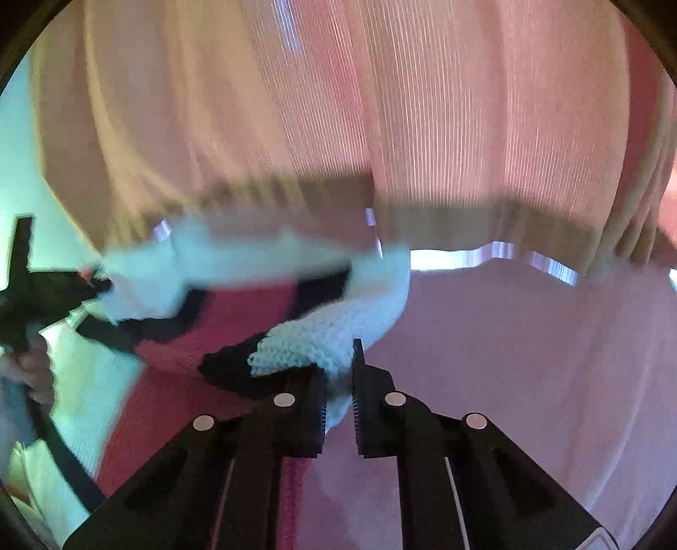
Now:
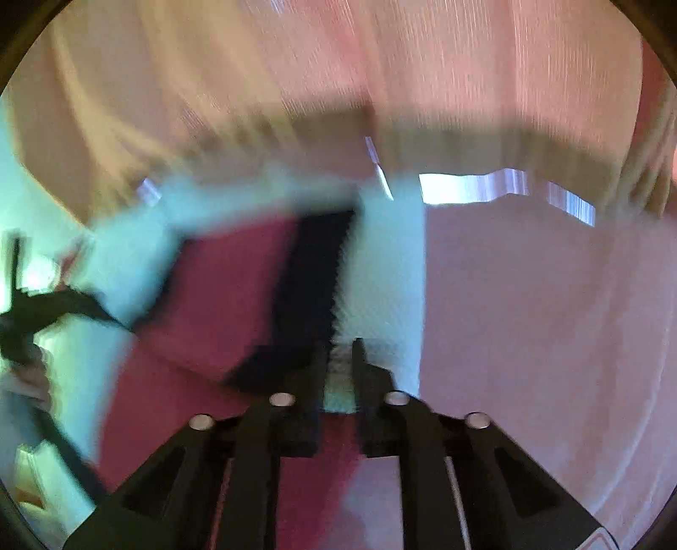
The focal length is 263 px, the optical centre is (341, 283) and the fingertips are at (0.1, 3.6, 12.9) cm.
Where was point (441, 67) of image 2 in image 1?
[435, 155]
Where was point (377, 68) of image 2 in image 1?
[379, 151]
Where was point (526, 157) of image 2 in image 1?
[513, 226]
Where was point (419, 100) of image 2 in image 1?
[415, 179]
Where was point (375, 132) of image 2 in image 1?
[375, 204]
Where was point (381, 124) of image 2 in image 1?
[381, 197]
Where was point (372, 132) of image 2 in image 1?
[372, 204]
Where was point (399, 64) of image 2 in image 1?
[398, 150]
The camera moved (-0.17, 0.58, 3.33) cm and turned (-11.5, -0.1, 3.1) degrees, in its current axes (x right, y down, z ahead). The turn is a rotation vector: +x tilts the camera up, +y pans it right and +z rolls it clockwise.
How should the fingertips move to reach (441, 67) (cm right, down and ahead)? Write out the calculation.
In image 1: (435, 155)
Lens distortion: too large to triangulate
Estimated depth ≈ 14.7 cm
Right of the camera ≈ 8.1 cm
Down from the camera ≈ -17.5 cm
Offset = (right, down, depth) − fingertips = (8.1, -17.5, 14.7) − (0.1, 3.6, 12.9) = (8.0, -21.1, 1.8) cm
Between the fingers? no
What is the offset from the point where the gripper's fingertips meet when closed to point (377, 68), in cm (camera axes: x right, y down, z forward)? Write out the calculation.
In image 1: (379, 151)
Lens distortion: too large to triangulate
Estimated depth ≈ 15.8 cm
Right of the camera ≈ 2.9 cm
Down from the camera ≈ -17.4 cm
Offset = (right, down, depth) − fingertips = (2.9, -17.4, 15.8) − (0.1, 3.6, 12.9) = (2.8, -21.0, 2.9) cm
Between the fingers? no
